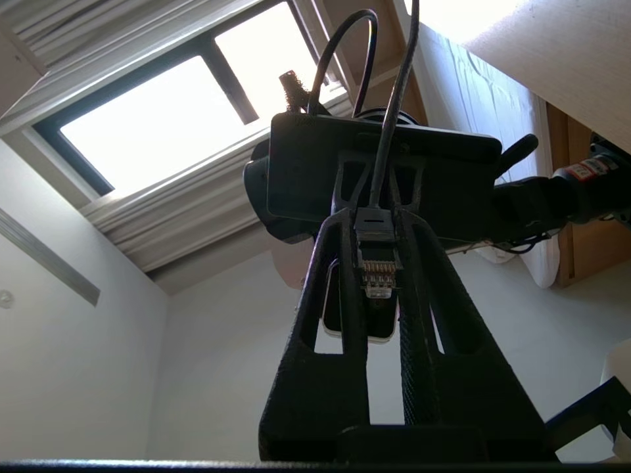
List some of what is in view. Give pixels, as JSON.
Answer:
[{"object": "black ethernet cable", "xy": [377, 259]}]

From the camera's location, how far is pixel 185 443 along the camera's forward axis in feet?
7.217

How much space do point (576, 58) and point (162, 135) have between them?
8.047 ft

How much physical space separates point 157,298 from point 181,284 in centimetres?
21.8

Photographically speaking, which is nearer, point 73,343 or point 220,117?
point 73,343

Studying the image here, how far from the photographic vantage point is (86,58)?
214.3 centimetres

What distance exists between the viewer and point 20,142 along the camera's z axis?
2.372m

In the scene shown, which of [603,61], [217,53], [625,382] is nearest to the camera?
[625,382]

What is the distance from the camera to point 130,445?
2.178 metres

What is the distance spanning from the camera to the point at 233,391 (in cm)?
232.1

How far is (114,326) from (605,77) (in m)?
2.549

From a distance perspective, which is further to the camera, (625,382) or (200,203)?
(200,203)

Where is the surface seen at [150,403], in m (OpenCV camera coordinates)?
(-0.934, 0.945, 2.436)

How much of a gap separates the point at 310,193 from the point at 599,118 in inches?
17.86

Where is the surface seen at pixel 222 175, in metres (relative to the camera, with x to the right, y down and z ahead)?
(-0.585, -0.382, 2.695)

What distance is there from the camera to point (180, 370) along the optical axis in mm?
2556

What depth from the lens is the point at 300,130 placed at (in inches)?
8.15

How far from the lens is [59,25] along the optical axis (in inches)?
81.31
